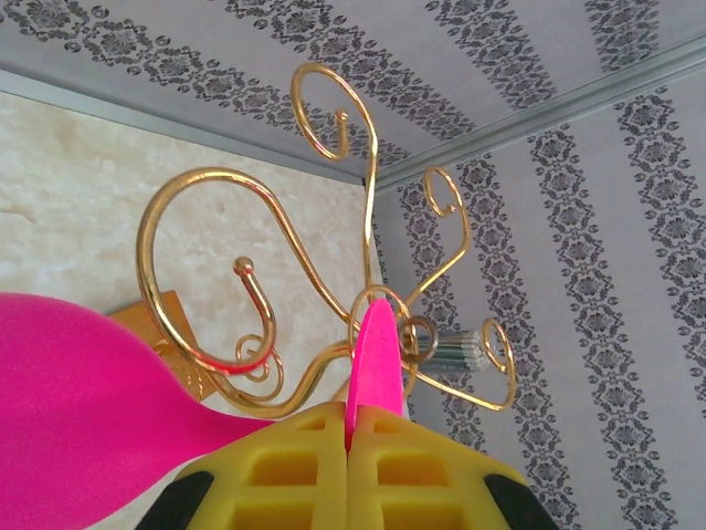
What distance separates the point at (452, 240) from the camera (millimeters)?
Approximately 842 millimetres.
How do the bowl near (76, 386) and the point at (46, 121) compare, which is closer to the camera?
The bowl near (76, 386).
Distance of the point at (550, 54) from the lens (millimeters)?
Approximately 587 millimetres.
Going by depth from the camera, is the point at (139, 373) the nearer one relative to the point at (232, 255)? Return a boolean.
True
dist the bowl near (76, 386) to the point at (139, 373) (millimeters)?
Approximately 16 millimetres.
If I'm looking through this camera, how far away is the point at (379, 322) (millimeters)?
Approximately 117 millimetres.
Guess how far the point at (402, 268) is from the lens. In millimeters, please.
Approximately 900 millimetres.
how far away is the point at (550, 54) from the point at (452, 240)
In millimeters, please.
Approximately 356 millimetres.
